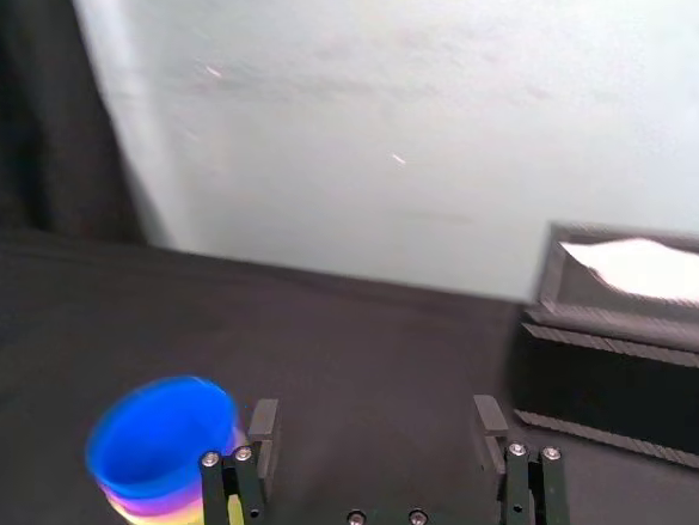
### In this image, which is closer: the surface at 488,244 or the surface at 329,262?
The surface at 488,244.

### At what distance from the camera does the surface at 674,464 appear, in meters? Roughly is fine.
The surface at 674,464 sits about 0.29 meters away.

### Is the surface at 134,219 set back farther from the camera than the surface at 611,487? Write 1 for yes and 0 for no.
1

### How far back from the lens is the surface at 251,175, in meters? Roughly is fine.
The surface at 251,175 sits about 0.85 meters away.

